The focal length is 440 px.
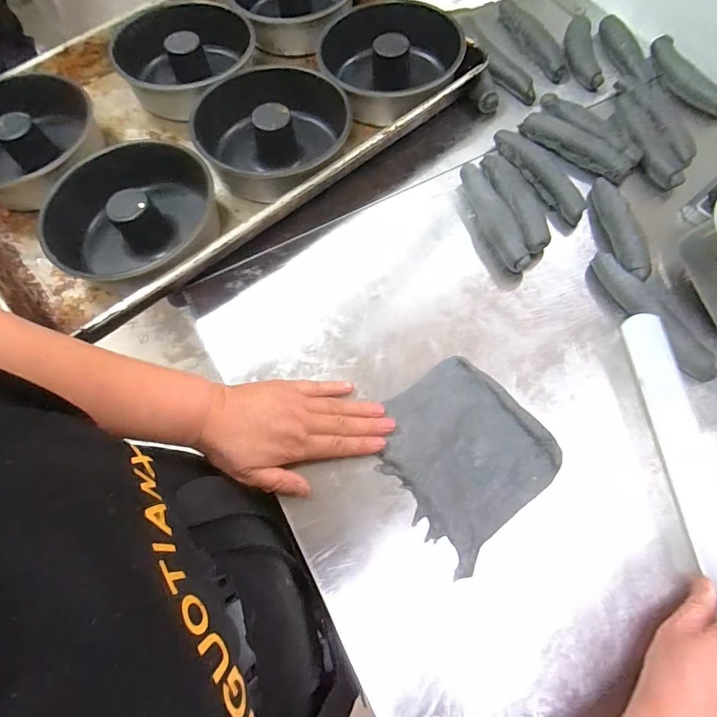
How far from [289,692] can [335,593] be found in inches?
3.31

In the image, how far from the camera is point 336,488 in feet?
1.273

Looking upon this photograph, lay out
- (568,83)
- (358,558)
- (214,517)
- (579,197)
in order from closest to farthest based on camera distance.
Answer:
1. (214,517)
2. (358,558)
3. (579,197)
4. (568,83)

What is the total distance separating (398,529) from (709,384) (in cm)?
32.4

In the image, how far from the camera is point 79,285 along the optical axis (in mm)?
472

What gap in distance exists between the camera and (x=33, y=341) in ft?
0.991

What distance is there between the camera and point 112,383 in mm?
328

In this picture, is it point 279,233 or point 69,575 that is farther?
point 279,233

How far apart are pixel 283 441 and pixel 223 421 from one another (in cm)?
5.2

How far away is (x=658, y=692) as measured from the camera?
286mm

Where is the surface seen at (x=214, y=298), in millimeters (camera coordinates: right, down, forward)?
(-152, -63, 466)

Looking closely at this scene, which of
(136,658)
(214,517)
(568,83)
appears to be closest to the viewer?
(136,658)

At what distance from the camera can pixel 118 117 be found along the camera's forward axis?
1.852 feet

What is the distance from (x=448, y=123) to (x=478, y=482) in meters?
0.442

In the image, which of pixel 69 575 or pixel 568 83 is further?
pixel 568 83

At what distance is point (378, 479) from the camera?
391 mm

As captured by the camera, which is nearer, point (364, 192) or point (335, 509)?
point (335, 509)

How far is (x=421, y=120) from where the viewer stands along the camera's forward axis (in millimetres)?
529

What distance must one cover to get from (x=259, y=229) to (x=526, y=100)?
381 millimetres

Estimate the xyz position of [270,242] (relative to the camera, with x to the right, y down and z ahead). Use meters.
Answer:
(-0.097, -0.128, 0.486)

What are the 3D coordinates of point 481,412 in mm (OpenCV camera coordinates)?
(114, 50, 408)

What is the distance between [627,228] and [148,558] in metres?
0.499

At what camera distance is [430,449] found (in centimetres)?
39.8
